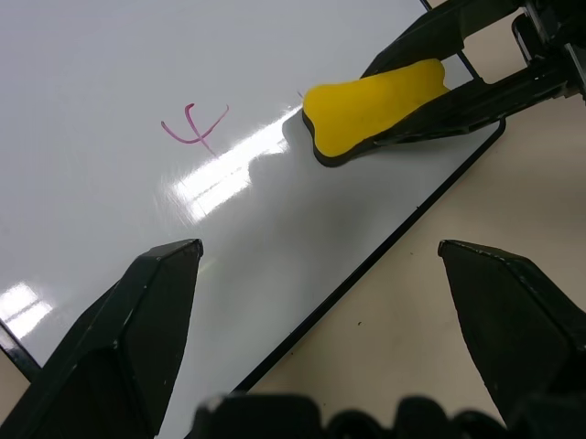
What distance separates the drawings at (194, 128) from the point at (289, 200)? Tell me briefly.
Best guess: 5.4 cm.
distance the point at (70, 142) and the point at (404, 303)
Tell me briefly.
Somewhere around 16.2 cm.
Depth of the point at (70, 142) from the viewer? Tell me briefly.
It's 14.4 cm away.
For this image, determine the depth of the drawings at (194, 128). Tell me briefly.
The camera is 16.2 cm from the drawings at (194, 128).
